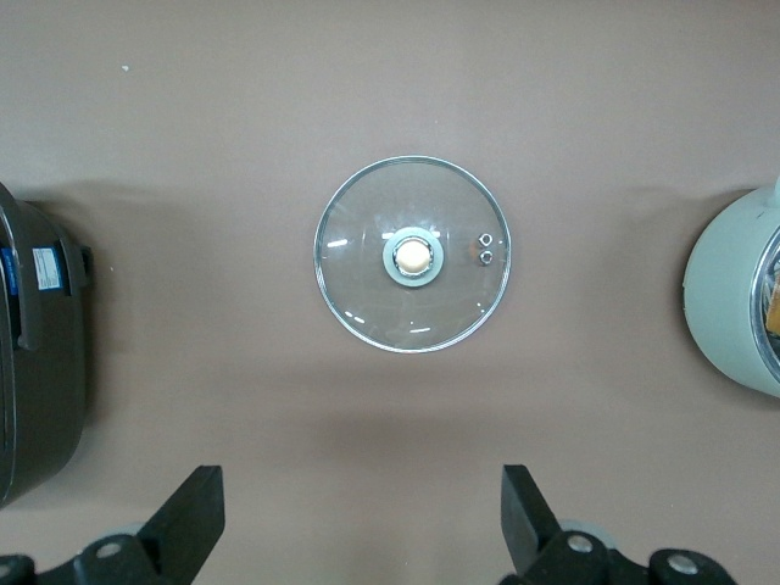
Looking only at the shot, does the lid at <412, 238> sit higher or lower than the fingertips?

In the shot, the lid at <412, 238> appears higher than the fingertips.

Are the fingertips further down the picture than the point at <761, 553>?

No.

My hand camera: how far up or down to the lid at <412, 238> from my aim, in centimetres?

9.7 cm up.

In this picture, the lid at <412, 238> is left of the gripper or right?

Right, that's it.

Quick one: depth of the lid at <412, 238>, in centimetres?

The lid at <412, 238> sits about 54.1 cm away.

